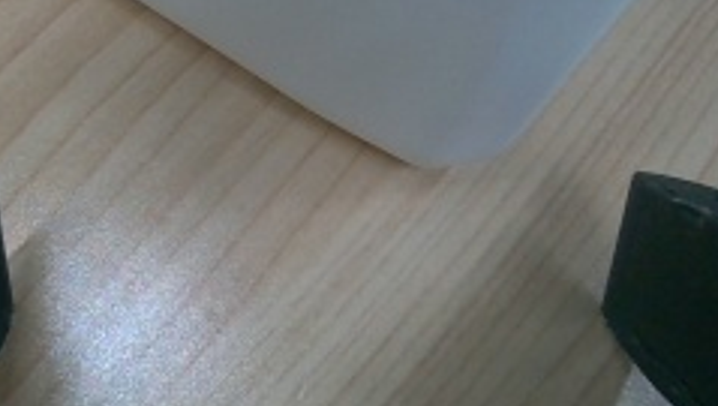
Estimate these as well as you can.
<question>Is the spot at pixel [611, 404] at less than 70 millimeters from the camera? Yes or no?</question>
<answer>No.</answer>
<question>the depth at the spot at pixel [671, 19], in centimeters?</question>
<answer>13.9 centimeters.</answer>
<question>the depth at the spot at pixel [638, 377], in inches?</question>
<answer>That's 4.3 inches.</answer>
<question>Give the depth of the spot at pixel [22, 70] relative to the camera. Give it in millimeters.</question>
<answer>It's roughly 113 millimeters from the lens.</answer>
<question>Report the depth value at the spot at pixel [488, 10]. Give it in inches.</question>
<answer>It's roughly 3.1 inches from the lens.</answer>
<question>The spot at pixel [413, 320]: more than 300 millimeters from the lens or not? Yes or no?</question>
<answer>No.</answer>
